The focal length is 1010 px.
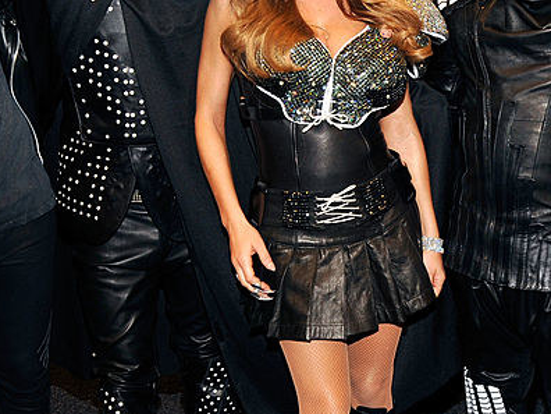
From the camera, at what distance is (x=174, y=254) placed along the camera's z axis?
249cm

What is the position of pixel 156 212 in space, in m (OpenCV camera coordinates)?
(-0.27, 0.01, 2.38)

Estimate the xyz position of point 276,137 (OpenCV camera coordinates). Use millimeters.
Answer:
(3, -146, 2143)

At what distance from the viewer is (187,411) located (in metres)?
2.78

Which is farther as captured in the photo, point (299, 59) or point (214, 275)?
point (214, 275)

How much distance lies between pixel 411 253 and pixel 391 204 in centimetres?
12

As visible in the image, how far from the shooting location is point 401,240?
7.27 feet

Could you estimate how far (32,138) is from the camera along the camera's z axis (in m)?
2.38

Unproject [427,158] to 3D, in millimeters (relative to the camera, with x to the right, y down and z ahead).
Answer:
(392, -125, 2589)

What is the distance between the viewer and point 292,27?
2.08m

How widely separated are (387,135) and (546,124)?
0.39 meters

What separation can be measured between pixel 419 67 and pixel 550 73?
296mm

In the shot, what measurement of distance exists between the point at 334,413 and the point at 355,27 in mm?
829

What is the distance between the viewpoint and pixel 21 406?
259cm

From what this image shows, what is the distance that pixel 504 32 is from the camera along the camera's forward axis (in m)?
2.14

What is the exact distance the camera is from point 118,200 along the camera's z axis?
235cm

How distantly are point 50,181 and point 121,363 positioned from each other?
45 centimetres

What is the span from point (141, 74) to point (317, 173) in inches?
18.9

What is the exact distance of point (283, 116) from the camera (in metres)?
2.12
